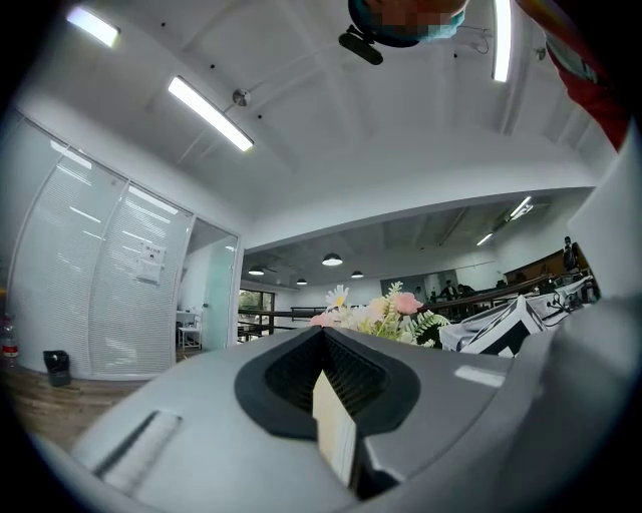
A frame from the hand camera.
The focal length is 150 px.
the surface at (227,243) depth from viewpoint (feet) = 8.8
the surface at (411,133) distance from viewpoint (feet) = 6.5
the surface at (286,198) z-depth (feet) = 9.3
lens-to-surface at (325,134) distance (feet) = 7.3
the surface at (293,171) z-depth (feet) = 9.4
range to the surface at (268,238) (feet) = 8.9
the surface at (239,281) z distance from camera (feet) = 8.5
